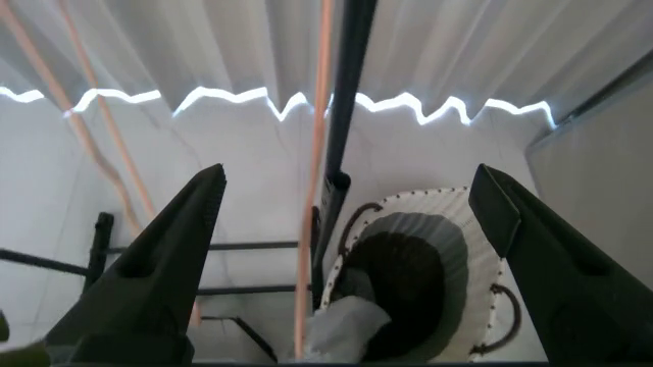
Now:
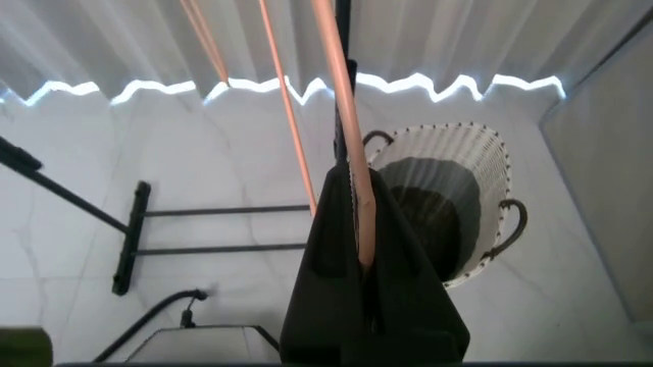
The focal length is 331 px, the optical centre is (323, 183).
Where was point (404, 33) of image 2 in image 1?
[395, 56]
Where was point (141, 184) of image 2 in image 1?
[102, 215]
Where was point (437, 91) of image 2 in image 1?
[425, 114]
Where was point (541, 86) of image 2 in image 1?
[530, 110]
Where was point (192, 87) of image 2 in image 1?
[158, 96]
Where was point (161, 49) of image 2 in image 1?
[121, 59]
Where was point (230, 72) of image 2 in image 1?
[202, 81]
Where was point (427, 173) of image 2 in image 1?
[413, 225]
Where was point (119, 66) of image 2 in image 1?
[74, 76]
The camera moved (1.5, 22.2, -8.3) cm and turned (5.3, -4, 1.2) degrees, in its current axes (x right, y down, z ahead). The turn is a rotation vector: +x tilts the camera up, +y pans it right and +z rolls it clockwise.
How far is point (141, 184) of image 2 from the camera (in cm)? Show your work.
Match in image 1: (102, 215)
Lens distortion: small
Without the rotation = (102, 215) rotated by (-5.3, 4, -1.2) degrees = (132, 249)
Parallax in y = 249 - 184 = 65 px
Pixels from centre = 249 - 183 = 66 px
Depth = (focal length * move down - pixels from centre * move ahead) / parallax = (331 * 22.2 - 66 * (-8.3)) / 65 = (7348.2 - (-547.8)) / 65 = 7896 / 65 = 121.5 cm
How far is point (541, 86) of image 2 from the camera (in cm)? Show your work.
Match in image 1: (530, 110)
Lens distortion: small
Without the rotation = (530, 110) rotated by (-5.3, 4, -1.2) degrees = (558, 134)
Parallax in y = 134 - 86 = 48 px
Pixels from centre = 134 - 183 = -49 px
Depth = (focal length * move down - pixels from centre * move ahead) / parallax = (331 * 22.2 - (-49) * (-8.3)) / 48 = (7348.2 - 406.7) / 48 = 6941.5 / 48 = 144.6 cm
